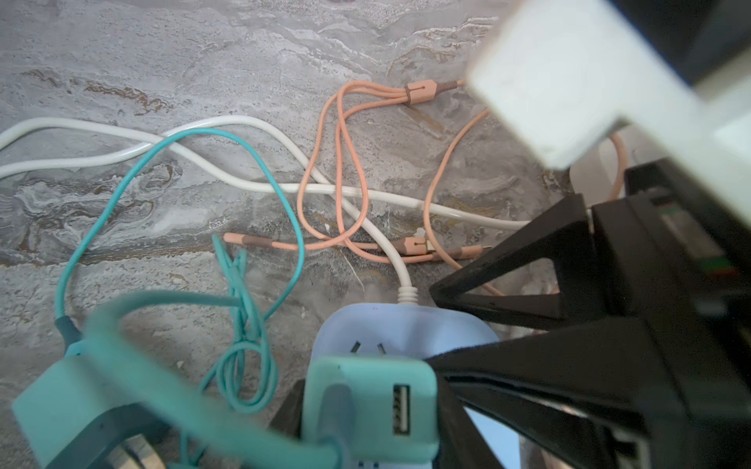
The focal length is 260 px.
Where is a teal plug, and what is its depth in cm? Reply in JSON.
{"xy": [392, 385], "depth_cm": 8.0}
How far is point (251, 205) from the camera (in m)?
0.181
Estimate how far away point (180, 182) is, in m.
0.184
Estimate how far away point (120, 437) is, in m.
0.109
